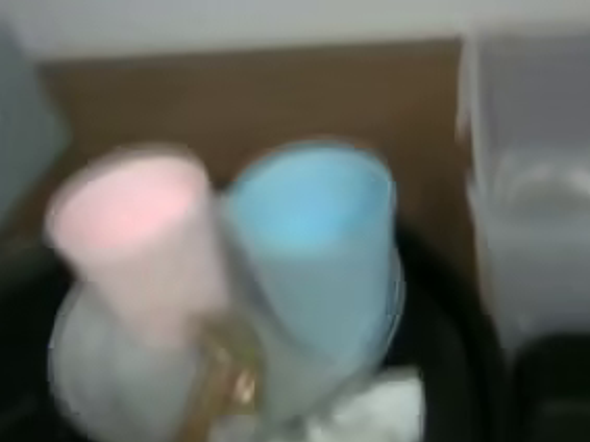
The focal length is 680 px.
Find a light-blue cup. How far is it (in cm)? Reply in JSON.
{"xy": [311, 203], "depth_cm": 35.6}
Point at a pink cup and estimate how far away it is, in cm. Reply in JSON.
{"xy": [130, 219], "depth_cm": 35.8}
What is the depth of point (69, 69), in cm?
68.7
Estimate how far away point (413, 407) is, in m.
0.297
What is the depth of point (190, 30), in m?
0.670
